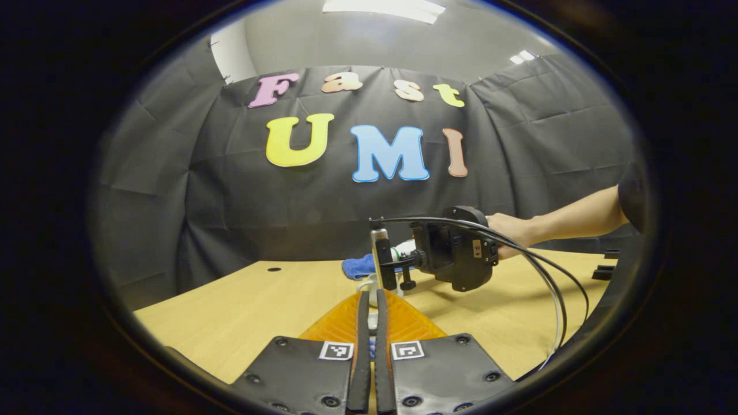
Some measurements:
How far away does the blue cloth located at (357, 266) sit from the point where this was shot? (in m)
Approx. 0.590 m

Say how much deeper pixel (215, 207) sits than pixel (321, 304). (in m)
Approx. 0.318 m

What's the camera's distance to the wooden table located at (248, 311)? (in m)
Approx. 0.279 m

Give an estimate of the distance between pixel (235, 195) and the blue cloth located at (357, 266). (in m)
Approx. 0.688 m

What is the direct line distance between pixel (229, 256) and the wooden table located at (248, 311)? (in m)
Approx. 0.626 m

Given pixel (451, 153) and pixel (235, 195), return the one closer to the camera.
Pixel (235, 195)

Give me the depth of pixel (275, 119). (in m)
Approx. 0.749 m

